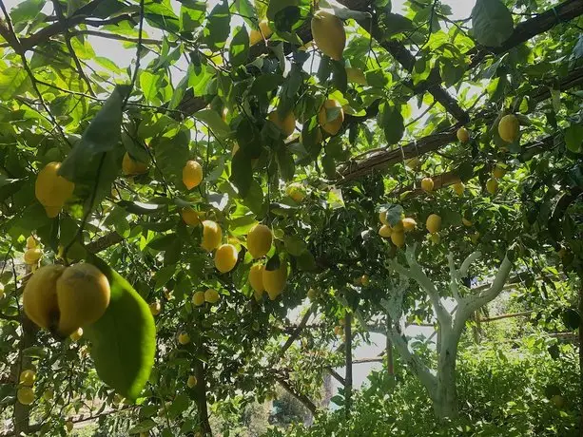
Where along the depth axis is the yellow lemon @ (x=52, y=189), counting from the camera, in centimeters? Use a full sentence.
The camera is separated from the yellow lemon @ (x=52, y=189) by 139.0 centimeters.
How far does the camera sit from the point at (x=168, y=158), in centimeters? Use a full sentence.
The distance from the camera to the point at (x=168, y=158) is 195.1 centimeters.
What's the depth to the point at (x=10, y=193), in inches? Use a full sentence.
In camera coordinates, the point at (x=10, y=193) has a depth of 71.2 inches.
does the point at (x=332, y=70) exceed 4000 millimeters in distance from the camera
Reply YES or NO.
NO
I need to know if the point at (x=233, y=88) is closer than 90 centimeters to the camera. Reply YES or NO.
NO
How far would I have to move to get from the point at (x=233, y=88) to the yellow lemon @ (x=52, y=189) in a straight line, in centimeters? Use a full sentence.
Going straight from the point at (x=233, y=88) to the yellow lemon @ (x=52, y=189) covers 54.4 centimeters.
